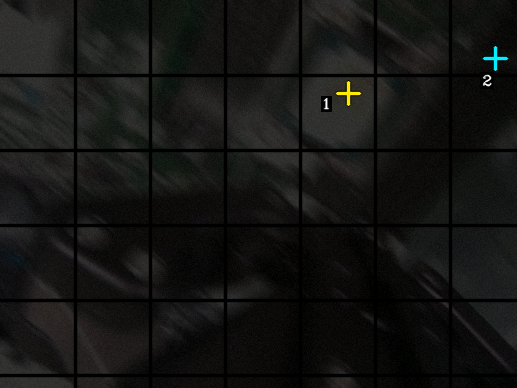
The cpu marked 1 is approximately 4.4 centimeters in width.
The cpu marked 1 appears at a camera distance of 20.1 centimeters.
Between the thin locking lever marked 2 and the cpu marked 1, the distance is 7.1 centimeters.
